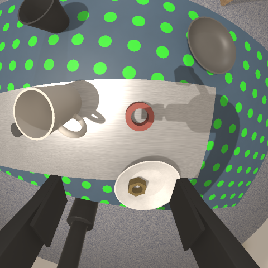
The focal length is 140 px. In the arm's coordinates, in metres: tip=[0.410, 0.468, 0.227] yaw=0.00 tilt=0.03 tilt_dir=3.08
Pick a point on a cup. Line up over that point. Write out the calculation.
Cup: pixel (48, 20)
Going straight down, the gripper lands at: (123, 116)
Error right in the picture ≈ -0.116 m
Error up in the picture ≈ 0.171 m
Picture right, in the arm's axes = (cos(yaw), sin(yaw)) = (cos(0.00), sin(0.00)) = (1.000, 0.000)
Picture up, in the arm's axes = (-sin(yaw), cos(yaw)) = (0.000, 1.000)
Move = error right × picture right + error up × picture up = -0.116 × (1.000, 0.000) + 0.171 × (0.000, 1.000) = (-0.116, 0.171) m
New position = tip + move = (0.410, 0.468) + (-0.116, 0.171) = (0.294, 0.639) m
Length of the move = √((-0.116)² + 0.171²) = 0.207 m
Lined up before the move (within 0.02 m)? 0.207 ≥ 0.02, so no
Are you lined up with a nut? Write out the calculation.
Nut: pixel (137, 189)
Going straight down, the gripper lands at: (123, 116)
Error right in the picture ≈ 0.039 m
Error up in the picture ≈ -0.171 m
Picture right, in the arm's axes = (cos(yaw), sin(yaw)) = (cos(0.00), sin(0.00)) = (1.000, 0.000)
Picture up, in the arm's axes = (-sin(yaw), cos(yaw)) = (0.000, 1.000)
Move = error right × picture right + error up × picture up = 0.039 × (1.000, 0.000) + (-0.171) × (0.000, 1.000) = (0.039, -0.171) m
New position = tip + move = (0.410, 0.468) + (0.039, -0.171) = (0.449, 0.297) m
Length of the move = √(0.039² + (-0.171)²) = 0.175 m
Lined up (within 0.02 m)? 0.175 ≥ 0.02, so no
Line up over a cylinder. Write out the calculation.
Cylinder: pixel (15, 130)
Going straight down, the gripper lands at: (123, 116)
Error right in the picture ≈ -0.243 m
Error up in the picture ≈ -0.029 m
Picture right, in the arm's axes = (cos(yaw), sin(yaw)) = (cos(0.00), sin(0.00)) = (1.000, 0.000)
Picture up, in the arm's axes = (-sin(yaw), cos(yaw)) = (0.000, 1.000)
Move = error right × picture right + error up × picture up = -0.243 × (1.000, 0.000) + (-0.029) × (0.000, 1.000) = (-0.243, -0.029) m
New position = tip + move = (0.410, 0.468) + (-0.243, -0.029) = (0.167, 0.439) m
Length of the move = √((-0.243)² + (-0.029)²) = 0.245 m
Lined up before the move (within 0.02 m)? 0.245 ≥ 0.02, so no
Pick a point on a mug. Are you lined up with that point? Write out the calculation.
Mug: pixel (40, 114)
Going straight down, the gripper lands at: (123, 116)
Error right in the picture ≈ -0.146 m
Error up in the picture ≈ 0.014 m
Picture right, in the arm's axes = (cos(yaw), sin(yaw)) = (cos(0.00), sin(0.00)) = (1.000, 0.000)
Picture up, in the arm's axes = (-sin(yaw), cos(yaw)) = (0.000, 1.000)
Move = error right × picture right + error up × picture up = -0.146 × (1.000, 0.000) + 0.014 × (0.000, 1.000) = (-0.146, 0.014) m
New position = tip + move = (0.410, 0.468) + (-0.146, 0.014) = (0.264, 0.482) m
Length of the move = √((-0.146)² + 0.014²) = 0.147 m
Lined up (within 0.02 m)? 0.147 ≥ 0.02, so no
